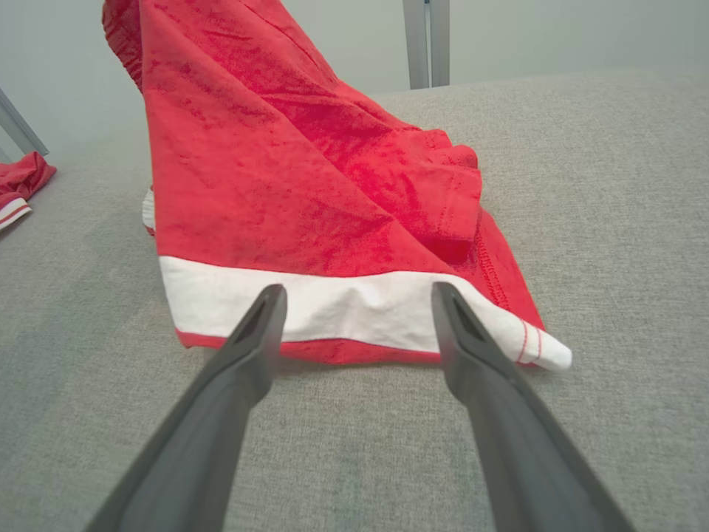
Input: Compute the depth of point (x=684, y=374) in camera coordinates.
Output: I'd say 6.0 in.
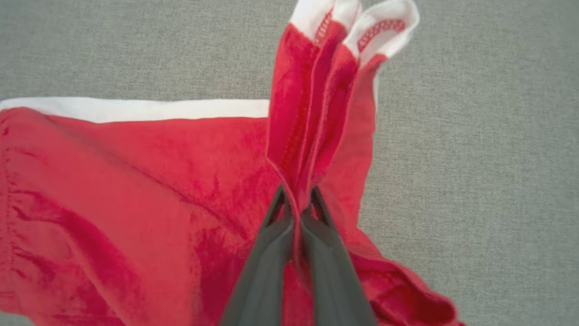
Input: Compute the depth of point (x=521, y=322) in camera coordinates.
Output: I'd say 6.5 in.
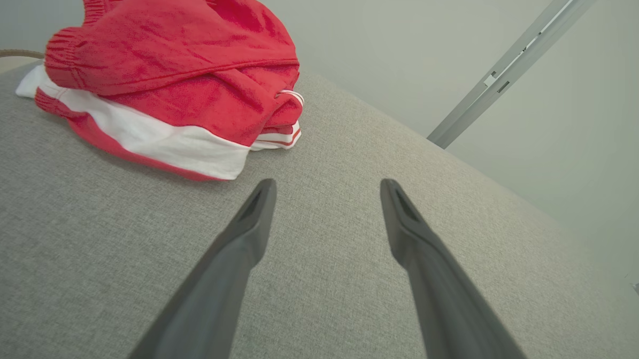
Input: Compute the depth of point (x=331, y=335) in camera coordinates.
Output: I'd say 7.2 in.
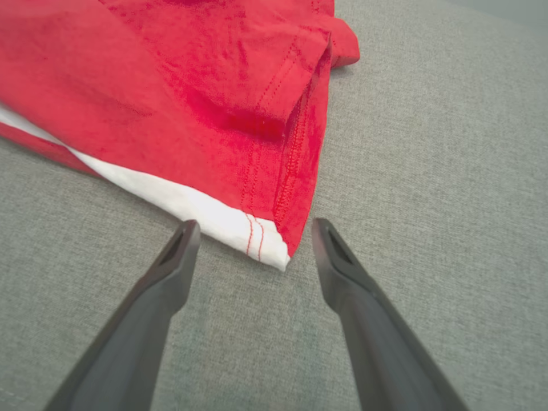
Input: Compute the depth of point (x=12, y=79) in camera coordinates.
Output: I'd say 5.1 in.
